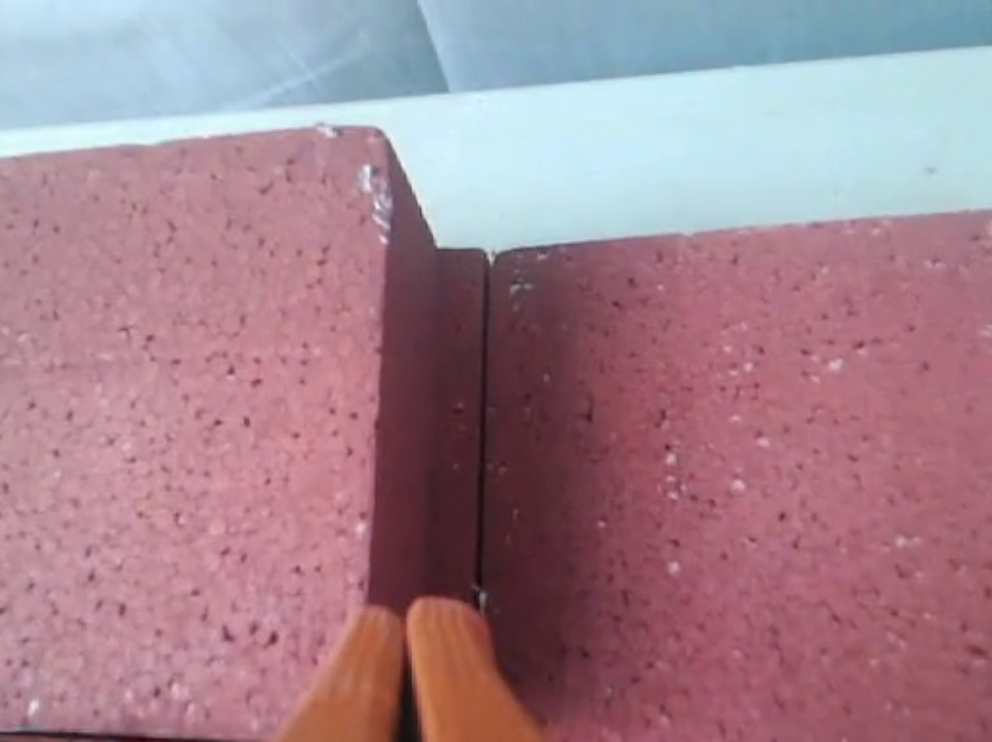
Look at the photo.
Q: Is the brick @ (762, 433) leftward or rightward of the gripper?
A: Right.
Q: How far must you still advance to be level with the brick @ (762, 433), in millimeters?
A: 88 millimeters.
